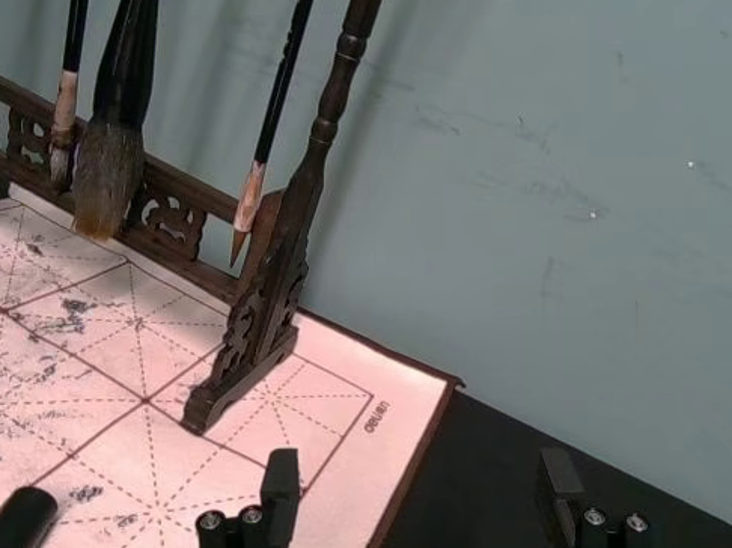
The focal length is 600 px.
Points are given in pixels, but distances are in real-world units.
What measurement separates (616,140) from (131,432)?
0.325 m

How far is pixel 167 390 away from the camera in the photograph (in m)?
0.335

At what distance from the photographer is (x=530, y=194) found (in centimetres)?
38.9

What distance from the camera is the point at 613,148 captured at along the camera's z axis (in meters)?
0.366

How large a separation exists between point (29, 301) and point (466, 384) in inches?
11.59

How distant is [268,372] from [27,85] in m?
0.314

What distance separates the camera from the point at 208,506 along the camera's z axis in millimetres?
278

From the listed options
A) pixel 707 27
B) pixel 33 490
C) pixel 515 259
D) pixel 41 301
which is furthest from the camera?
pixel 515 259

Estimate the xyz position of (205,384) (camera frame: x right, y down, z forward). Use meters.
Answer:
(-0.085, 0.059, 0.319)

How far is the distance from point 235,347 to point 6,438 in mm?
111

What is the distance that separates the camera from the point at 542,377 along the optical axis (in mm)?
423

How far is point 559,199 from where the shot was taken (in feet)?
1.260

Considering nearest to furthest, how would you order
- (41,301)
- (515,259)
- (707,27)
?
(707,27), (41,301), (515,259)

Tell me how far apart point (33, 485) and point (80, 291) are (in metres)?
0.153

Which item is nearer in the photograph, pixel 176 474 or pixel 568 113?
pixel 176 474

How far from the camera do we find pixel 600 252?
1.264 feet

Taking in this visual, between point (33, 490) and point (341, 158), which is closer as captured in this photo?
point (33, 490)

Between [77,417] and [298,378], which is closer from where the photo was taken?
[77,417]

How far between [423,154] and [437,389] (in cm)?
16.3

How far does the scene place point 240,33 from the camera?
412 mm

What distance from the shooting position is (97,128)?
304 millimetres

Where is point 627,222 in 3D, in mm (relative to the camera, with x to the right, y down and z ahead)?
(169, -33, 375)

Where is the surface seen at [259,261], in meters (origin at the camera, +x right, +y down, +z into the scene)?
(-0.055, -0.006, 0.311)
